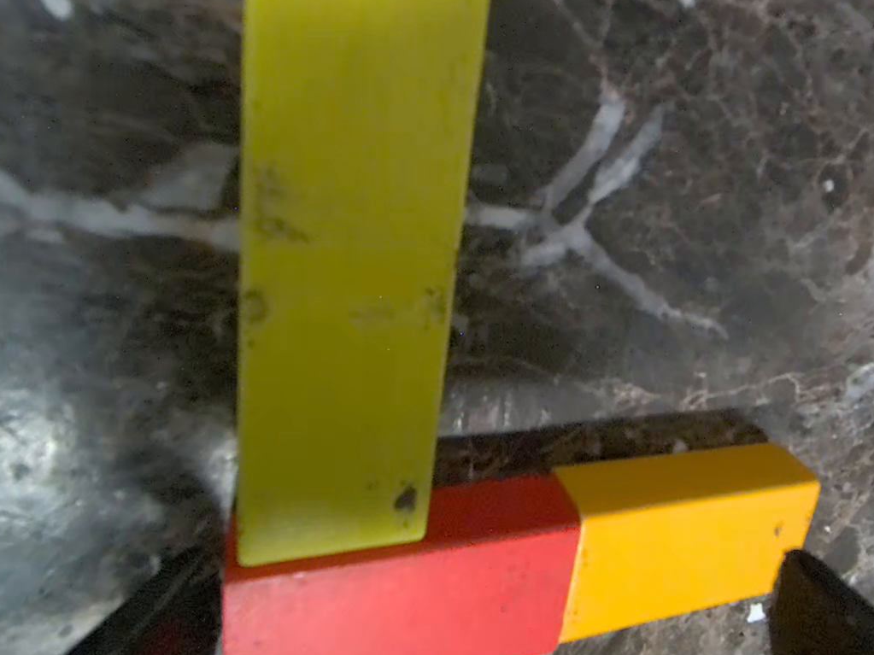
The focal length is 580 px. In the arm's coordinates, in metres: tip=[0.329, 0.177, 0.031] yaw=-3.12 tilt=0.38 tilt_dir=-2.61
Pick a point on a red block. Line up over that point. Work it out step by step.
Red block: pixel (390, 599)
Going straight down, the gripper lands at: (480, 537)
Offset right in the picture ≈ -0.016 m
Offset up in the picture ≈ -0.007 m
Picture right, in the arm's axes = (cos(yaw), sin(yaw)) = (cos(-3.12), sin(-3.12)) = (-1.000, -0.022)
Picture up, in the arm's axes = (-sin(yaw), cos(yaw)) = (0.022, -1.000)
Move = offset right × picture right + offset up × picture up = -0.016 × (-1.000, -0.022) + (-0.007) × (0.022, -1.000) = (0.016, 0.007) m
New position = tip + move = (0.329, 0.177) + (0.016, 0.007) = (0.345, 0.184) m
Length of the move = √(0.016² + 0.007²) = 0.017 m
Lined up already (within 0.02 m)? 0.017 < 0.02, so yes
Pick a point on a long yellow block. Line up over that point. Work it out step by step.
Long yellow block: pixel (354, 182)
Going straight down, the gripper lands at: (480, 537)
Offset right in the picture ≈ -0.019 m
Offset up in the picture ≈ 0.061 m
Picture right, in the arm's axes = (cos(yaw), sin(yaw)) = (cos(-3.12), sin(-3.12)) = (-1.000, -0.022)
Picture up, in the arm's axes = (-sin(yaw), cos(yaw)) = (0.022, -1.000)
Move = offset right × picture right + offset up × picture up = -0.019 × (-1.000, -0.022) + 0.061 × (0.022, -1.000) = (0.020, -0.061) m
New position = tip + move = (0.329, 0.177) + (0.020, -0.061) = (0.349, 0.116) m
Length of the move = √(0.020² + (-0.061)²) = 0.064 m
Lined up already (within 0.02 m)? 0.064 ≥ 0.02, so no
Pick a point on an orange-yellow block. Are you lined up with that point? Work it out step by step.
Orange-yellow block: pixel (683, 539)
Going straight down, the gripper lands at: (480, 537)
Offset right in the picture ≈ 0.045 m
Offset up in the picture ≈ -0.013 m
Picture right, in the arm's axes = (cos(yaw), sin(yaw)) = (cos(-3.12), sin(-3.12)) = (-1.000, -0.022)
Picture up, in the arm's axes = (-sin(yaw), cos(yaw)) = (0.022, -1.000)
Move = offset right × picture right + offset up × picture up = 0.045 × (-1.000, -0.022) + (-0.013) × (0.022, -1.000) = (-0.045, 0.012) m
New position = tip + move = (0.329, 0.177) + (-0.045, 0.012) = (0.284, 0.189) m
Length of the move = √((-0.045)² + 0.012²) = 0.047 m
Lined up (within 0.02 m)? 0.047 ≥ 0.02, so no
